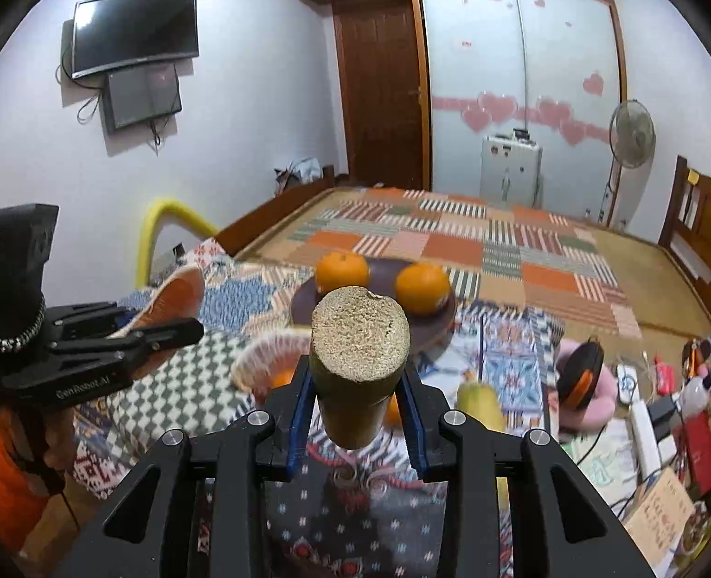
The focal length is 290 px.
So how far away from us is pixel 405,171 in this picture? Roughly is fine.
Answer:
261 centimeters
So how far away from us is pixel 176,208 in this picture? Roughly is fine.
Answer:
118 centimeters
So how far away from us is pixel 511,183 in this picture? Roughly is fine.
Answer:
145 centimeters
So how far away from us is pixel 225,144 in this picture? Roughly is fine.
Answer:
142 centimeters
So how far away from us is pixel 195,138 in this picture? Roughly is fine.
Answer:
121 centimeters
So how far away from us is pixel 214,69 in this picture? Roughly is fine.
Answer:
114 centimeters
